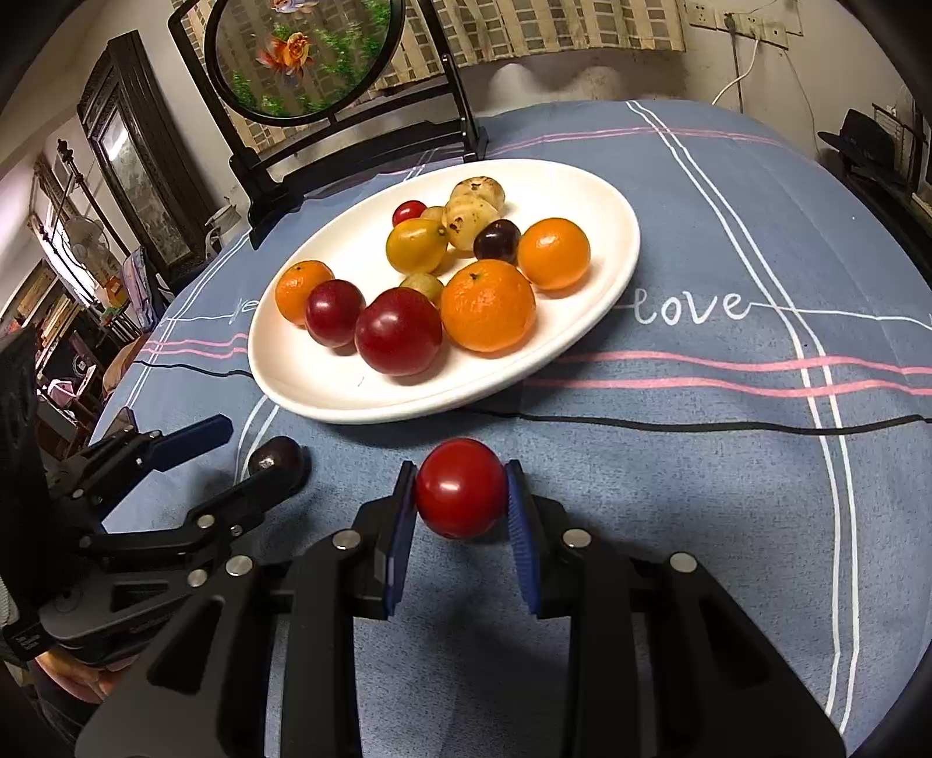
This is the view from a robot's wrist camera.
Input: To get rid of the part of the white plate seen at (607, 245) with a single half-width crop, which side should I cut away, left or right?
Output: right
Input: If you faced the camera, which of your ears, right or left, would be nearer to the white plate seen at (607, 245)?
Output: left
